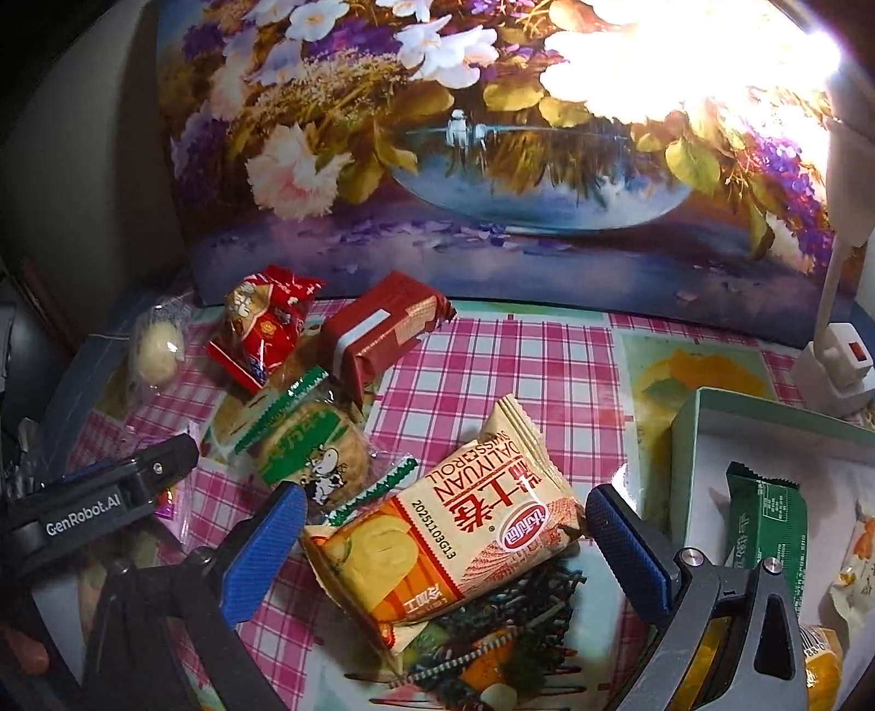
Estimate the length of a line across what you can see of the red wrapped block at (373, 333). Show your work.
Real size ≈ 7.4 cm
Opposite edges: (330, 375), (425, 284)
Size in the image = √((425 - 330)² + (375 - 284)²) = 132 px
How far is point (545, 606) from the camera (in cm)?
10.8
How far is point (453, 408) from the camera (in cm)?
16.7
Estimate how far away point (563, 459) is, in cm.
14.3
